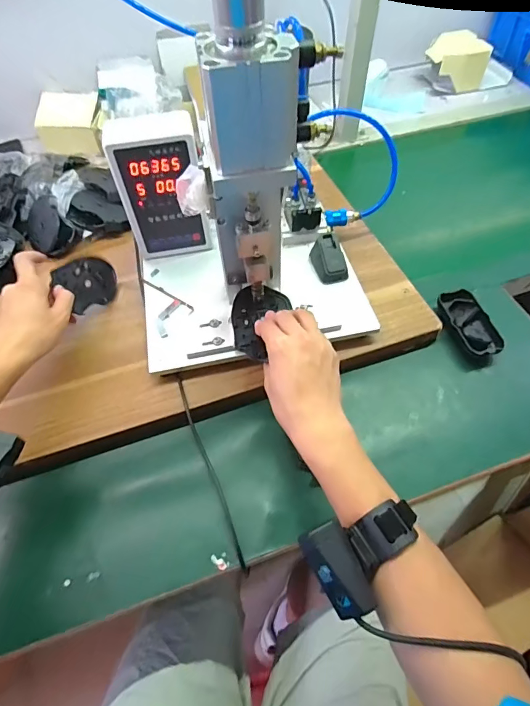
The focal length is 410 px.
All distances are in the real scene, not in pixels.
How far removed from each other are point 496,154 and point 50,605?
4.361 feet

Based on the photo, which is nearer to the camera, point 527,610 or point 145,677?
point 145,677

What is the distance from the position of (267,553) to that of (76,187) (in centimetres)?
67.4

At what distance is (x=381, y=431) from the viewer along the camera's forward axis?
0.510 metres

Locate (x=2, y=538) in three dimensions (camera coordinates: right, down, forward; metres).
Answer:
(-0.296, 0.208, 0.459)

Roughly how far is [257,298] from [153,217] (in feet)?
0.668

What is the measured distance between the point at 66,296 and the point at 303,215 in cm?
34.3

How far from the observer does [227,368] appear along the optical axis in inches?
20.98

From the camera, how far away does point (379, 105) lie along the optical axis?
943 mm

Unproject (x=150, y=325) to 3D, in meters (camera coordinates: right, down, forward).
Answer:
(-0.155, -0.037, 0.552)

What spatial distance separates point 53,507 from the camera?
492mm

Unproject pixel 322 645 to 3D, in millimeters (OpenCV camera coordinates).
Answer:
(74, 376, 525)

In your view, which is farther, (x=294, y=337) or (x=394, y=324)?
(x=394, y=324)

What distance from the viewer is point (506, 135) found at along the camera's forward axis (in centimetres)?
105.0

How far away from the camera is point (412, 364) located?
0.572m

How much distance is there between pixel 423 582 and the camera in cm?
31.2

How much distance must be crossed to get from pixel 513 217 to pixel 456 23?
544 mm

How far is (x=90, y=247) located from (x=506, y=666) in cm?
72.6

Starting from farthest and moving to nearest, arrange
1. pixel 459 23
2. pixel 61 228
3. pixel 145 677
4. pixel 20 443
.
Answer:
pixel 459 23 > pixel 61 228 > pixel 145 677 > pixel 20 443

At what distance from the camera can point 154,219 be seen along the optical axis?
571mm

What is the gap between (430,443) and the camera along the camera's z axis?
49.5cm

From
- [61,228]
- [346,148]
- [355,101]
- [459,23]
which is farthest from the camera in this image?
[459,23]

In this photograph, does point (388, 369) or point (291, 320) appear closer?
point (291, 320)
